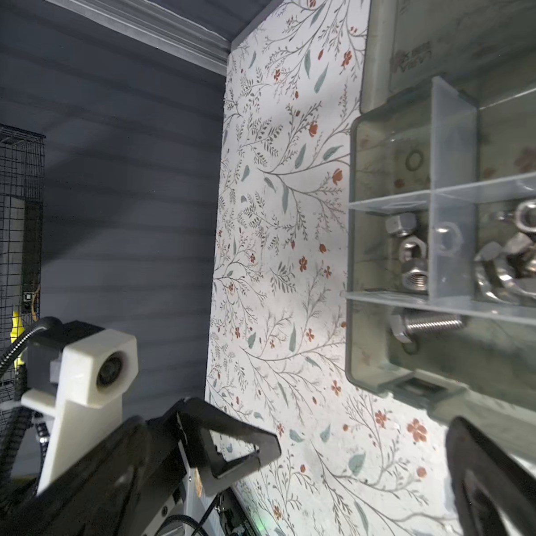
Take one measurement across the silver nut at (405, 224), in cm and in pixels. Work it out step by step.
Physical size ≈ 2.4 cm
Opposite edges: (385, 228), (417, 222)
Apparent size = √((417 − 385)² + (228 − 222)²) = 33 px
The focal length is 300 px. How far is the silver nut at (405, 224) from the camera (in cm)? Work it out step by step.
Depth = focal length × physical size ÷ apparent size = 300 × 2.4 ÷ 33 = 21.8 cm
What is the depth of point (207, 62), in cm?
61.4
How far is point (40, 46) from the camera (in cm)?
47.0
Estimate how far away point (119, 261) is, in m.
0.573
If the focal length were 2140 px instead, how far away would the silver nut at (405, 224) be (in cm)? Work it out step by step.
Depth = focal length × physical size ÷ apparent size = 2140 × 2.4 ÷ 33 = 155.6 cm
